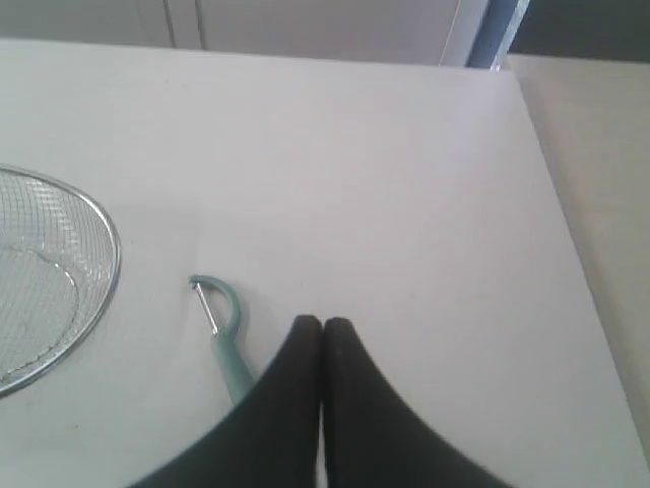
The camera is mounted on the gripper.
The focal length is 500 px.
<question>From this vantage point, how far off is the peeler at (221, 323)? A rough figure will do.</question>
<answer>Somewhere near 42 cm.</answer>
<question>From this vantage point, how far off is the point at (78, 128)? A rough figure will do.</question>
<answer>Somewhere near 54 cm.</answer>
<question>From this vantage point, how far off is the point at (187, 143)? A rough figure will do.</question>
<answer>Somewhere near 54 cm.</answer>
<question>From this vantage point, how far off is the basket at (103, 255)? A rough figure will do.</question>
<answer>Somewhere near 41 cm.</answer>
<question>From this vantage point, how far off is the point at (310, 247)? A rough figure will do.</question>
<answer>Somewhere near 47 cm.</answer>
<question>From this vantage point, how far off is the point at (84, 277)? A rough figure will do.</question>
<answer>Somewhere near 43 cm.</answer>
